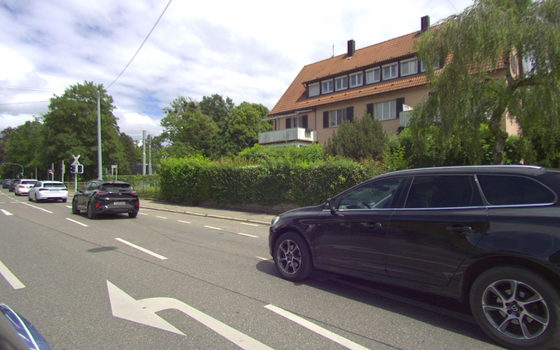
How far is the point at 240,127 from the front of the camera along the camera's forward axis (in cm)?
6108

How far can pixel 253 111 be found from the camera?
64.8 m

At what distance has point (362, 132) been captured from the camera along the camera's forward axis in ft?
50.8

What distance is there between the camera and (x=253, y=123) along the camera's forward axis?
62.8 m

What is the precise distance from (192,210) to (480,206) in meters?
14.0

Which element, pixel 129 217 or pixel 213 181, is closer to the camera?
pixel 129 217

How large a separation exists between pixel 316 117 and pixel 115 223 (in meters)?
17.9

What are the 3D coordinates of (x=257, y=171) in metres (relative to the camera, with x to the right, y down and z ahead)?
(-1.04, -0.15, 14.25)

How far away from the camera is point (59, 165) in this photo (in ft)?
166

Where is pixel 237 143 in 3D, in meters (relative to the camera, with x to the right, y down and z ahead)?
(-8.42, -6.04, 62.32)

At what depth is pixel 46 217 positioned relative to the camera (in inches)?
474

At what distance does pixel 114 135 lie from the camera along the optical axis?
2137 inches

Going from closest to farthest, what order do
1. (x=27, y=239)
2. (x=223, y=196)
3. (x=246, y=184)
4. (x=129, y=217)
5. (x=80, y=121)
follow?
(x=27, y=239)
(x=129, y=217)
(x=246, y=184)
(x=223, y=196)
(x=80, y=121)

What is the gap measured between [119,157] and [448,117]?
189 ft

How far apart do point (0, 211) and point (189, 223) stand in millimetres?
9959

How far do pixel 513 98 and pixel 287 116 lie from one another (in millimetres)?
19938

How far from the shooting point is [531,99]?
8.25 meters

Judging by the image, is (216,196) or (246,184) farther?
(216,196)

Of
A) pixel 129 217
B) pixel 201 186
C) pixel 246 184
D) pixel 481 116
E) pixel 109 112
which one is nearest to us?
pixel 481 116

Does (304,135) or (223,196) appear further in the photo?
(304,135)

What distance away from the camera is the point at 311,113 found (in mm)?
25846

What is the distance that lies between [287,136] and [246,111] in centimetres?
4050

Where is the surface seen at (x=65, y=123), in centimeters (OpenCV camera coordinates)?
(-3507, -820, 5151)
